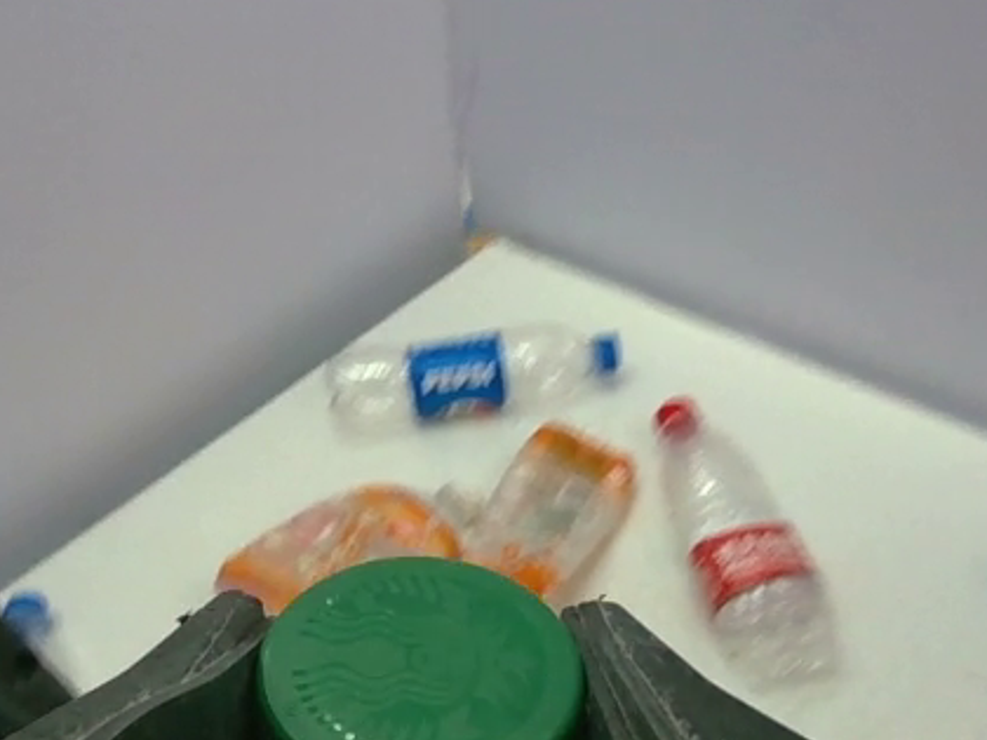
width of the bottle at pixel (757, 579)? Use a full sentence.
The real width of the bottle at pixel (757, 579) is roughly 6.8 cm.
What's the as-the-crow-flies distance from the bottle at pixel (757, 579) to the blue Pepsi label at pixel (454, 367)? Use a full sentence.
The distance of the bottle at pixel (757, 579) from the blue Pepsi label at pixel (454, 367) is about 29.8 cm.
